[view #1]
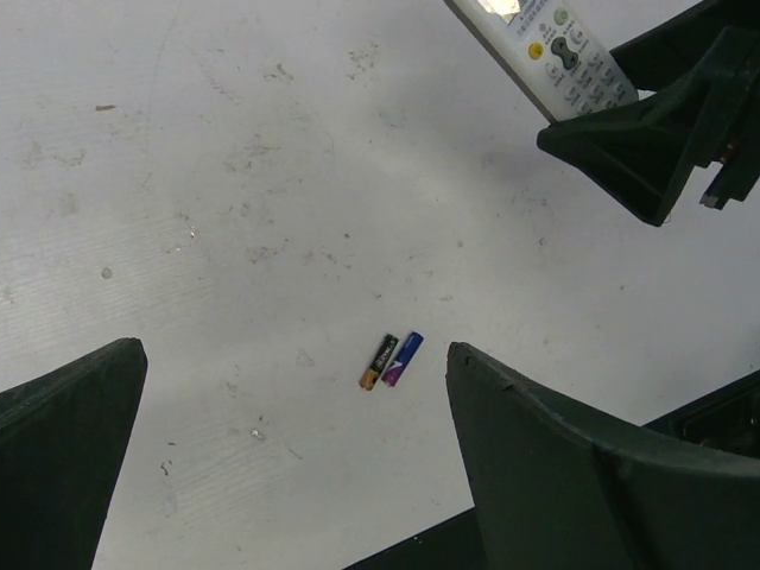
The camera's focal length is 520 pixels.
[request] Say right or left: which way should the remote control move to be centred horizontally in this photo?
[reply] Left.
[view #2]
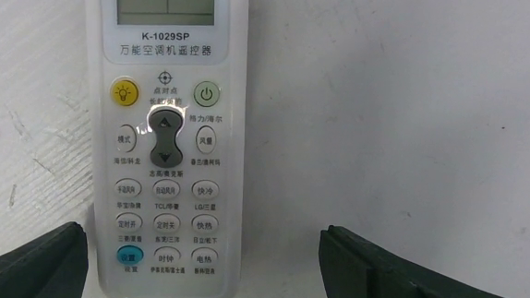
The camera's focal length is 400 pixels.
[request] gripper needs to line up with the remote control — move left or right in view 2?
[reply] Left.
